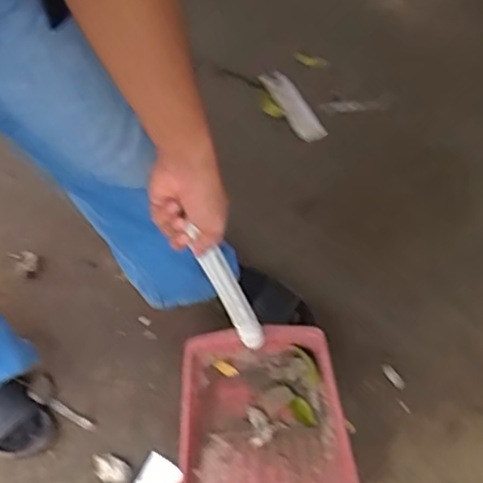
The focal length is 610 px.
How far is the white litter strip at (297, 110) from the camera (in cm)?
152.9
